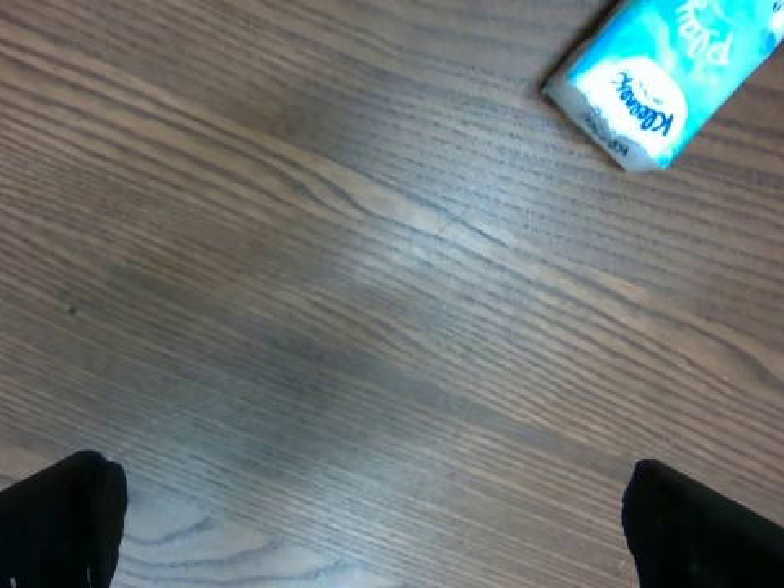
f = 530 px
how far to the tissue pack from the fingertips
=> 6.9 in
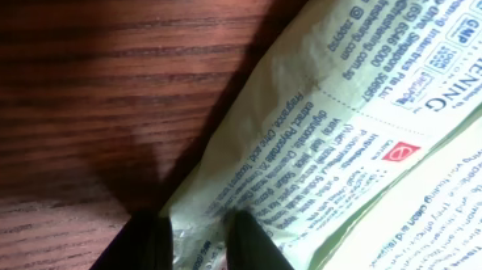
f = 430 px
how far to the mint-green packet from the fingertips
=> 2.0 in
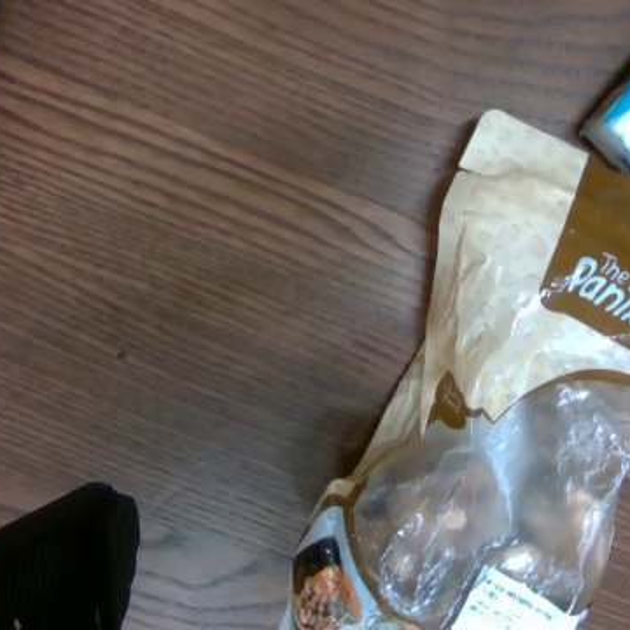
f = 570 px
how far to the white printed label at [496, 597] from the fingertips
=> 5.7 in
